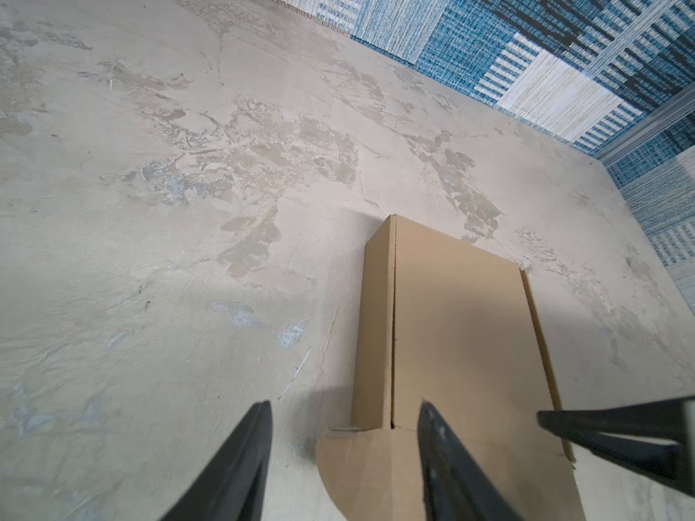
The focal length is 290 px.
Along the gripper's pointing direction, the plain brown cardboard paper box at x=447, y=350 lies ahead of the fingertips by 9.5cm.
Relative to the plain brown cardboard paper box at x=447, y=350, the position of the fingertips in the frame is lower.
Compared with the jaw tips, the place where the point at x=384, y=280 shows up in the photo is higher.
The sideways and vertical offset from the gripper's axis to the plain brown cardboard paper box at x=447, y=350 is 7.7cm to the right and 6.5cm down.
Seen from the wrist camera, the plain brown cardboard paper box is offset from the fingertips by 7.7cm to the right.
